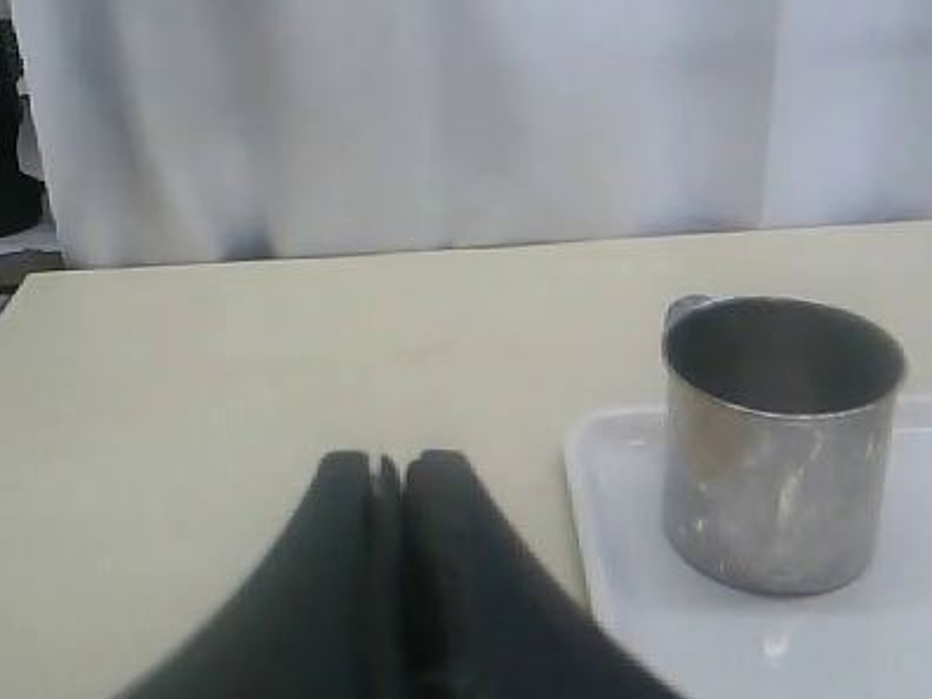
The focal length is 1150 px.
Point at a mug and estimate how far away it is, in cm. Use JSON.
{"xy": [782, 384], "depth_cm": 46.8}
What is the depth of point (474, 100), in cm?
69.4
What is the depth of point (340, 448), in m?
0.55
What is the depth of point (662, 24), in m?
0.67
